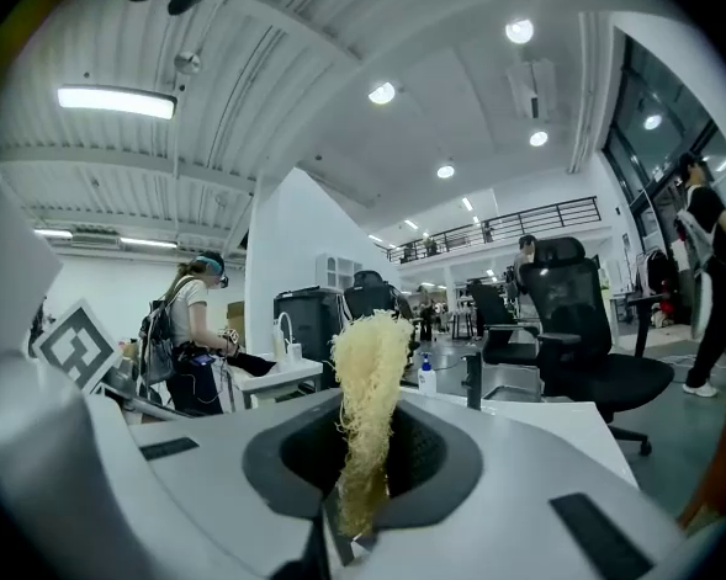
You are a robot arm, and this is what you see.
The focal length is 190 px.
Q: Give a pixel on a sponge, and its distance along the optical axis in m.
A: (370, 384), 0.08 m
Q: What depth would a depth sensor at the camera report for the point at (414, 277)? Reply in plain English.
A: The depth is 6.58 m.
